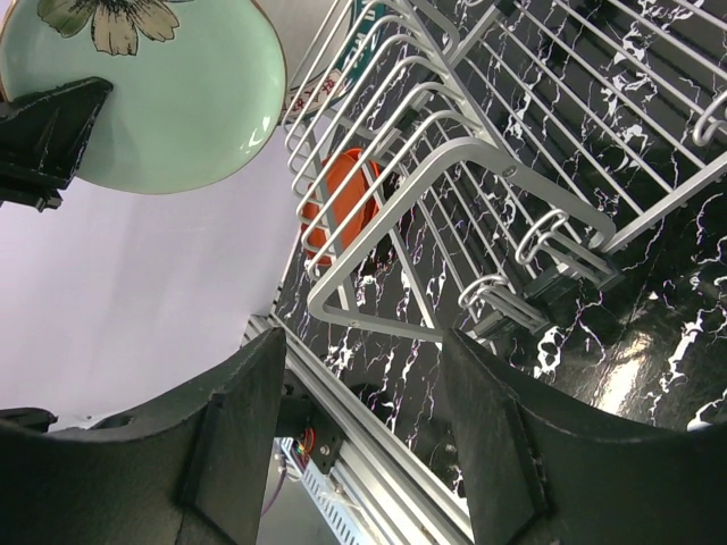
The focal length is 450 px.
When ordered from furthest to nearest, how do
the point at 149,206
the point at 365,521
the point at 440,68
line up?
1. the point at 149,206
2. the point at 365,521
3. the point at 440,68

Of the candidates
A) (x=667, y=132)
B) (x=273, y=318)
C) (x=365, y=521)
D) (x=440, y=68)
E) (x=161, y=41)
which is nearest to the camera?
(x=440, y=68)

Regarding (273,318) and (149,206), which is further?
(273,318)

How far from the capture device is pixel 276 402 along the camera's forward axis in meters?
0.132

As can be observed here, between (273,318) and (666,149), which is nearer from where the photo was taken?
(666,149)

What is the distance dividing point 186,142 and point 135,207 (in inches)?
17.39

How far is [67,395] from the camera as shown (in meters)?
0.795

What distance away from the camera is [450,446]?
0.474 m

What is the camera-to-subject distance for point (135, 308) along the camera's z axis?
31.79 inches

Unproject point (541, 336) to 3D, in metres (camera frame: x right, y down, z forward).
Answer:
(0.163, 0.056, 0.418)

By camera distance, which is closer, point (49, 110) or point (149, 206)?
point (49, 110)

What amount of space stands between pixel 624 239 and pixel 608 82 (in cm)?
18.6

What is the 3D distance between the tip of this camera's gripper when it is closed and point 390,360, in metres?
0.435

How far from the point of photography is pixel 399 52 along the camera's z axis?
700 mm

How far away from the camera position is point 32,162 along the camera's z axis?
317 millimetres

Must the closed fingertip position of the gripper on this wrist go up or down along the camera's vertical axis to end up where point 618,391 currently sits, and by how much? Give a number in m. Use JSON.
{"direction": "down", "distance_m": 0.072}

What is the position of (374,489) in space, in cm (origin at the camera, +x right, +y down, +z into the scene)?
(0.8, 26.4, 55.0)

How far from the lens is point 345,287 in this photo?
325 millimetres

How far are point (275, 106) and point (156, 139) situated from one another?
0.338 feet

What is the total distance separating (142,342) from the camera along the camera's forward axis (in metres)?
0.835

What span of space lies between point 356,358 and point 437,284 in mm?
174

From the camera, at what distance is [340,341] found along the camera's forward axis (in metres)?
0.668

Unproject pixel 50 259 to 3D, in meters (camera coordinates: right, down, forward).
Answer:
(-0.513, -0.029, 0.711)

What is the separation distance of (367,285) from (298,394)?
214 mm

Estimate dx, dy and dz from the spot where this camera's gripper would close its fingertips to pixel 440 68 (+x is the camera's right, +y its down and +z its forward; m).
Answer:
(0.049, -0.156, 0.140)

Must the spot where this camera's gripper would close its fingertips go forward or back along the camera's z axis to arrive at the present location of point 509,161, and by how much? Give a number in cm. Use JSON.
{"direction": "forward", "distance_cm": 8.2}

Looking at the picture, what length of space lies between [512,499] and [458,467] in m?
0.419
